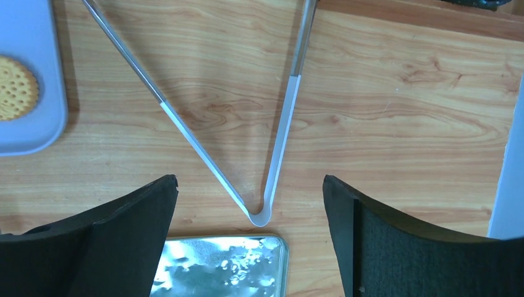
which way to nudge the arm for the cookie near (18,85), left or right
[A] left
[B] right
A
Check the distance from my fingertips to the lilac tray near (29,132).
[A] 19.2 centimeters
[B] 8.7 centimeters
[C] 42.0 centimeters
A
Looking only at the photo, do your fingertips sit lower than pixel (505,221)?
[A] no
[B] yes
A
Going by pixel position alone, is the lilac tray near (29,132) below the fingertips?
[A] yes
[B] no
B
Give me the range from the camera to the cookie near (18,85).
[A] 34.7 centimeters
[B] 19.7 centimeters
B
